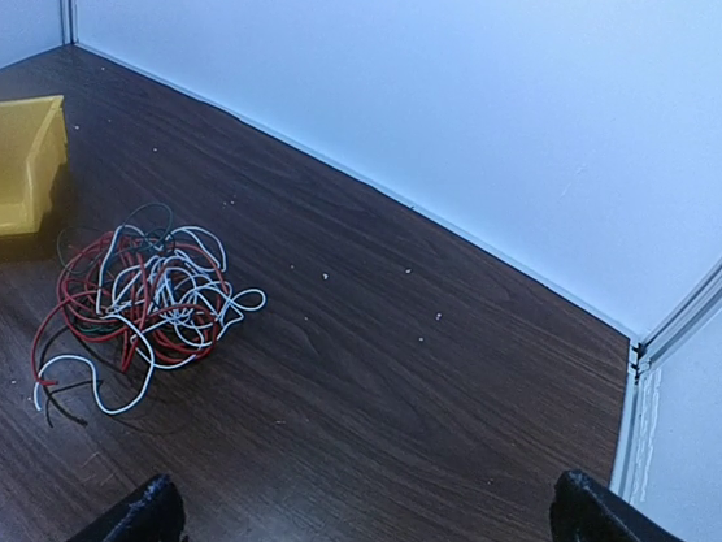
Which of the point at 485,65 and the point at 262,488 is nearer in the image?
the point at 262,488

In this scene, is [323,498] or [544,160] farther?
[544,160]

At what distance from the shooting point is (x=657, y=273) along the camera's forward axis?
0.430 m

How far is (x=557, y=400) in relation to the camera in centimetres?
37.3

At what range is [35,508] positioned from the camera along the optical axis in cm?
20.7

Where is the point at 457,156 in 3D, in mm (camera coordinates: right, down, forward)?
(111, -132, 489)

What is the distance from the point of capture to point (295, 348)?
35.2 centimetres

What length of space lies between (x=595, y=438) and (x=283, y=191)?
1.364ft

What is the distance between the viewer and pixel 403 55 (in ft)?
1.482

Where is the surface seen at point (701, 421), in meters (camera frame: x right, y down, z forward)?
(0.323, 0.143, 0.314)

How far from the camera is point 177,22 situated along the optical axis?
574 mm

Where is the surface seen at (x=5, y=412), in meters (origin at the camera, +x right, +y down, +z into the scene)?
(-0.265, 0.106, 0.242)

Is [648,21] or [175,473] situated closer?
[175,473]

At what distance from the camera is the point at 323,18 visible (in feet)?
1.542

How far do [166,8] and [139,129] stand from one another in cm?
23.4

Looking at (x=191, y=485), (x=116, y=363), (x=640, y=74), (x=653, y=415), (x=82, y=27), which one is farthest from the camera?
(x=82, y=27)

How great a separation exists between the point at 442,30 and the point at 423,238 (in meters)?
0.231

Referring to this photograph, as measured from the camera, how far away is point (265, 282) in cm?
39.3

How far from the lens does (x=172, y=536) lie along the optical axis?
0.084 m

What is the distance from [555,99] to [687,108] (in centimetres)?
14.0

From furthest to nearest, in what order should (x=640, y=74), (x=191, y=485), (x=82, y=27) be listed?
1. (x=82, y=27)
2. (x=640, y=74)
3. (x=191, y=485)

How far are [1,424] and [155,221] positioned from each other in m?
0.247

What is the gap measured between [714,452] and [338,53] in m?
0.575
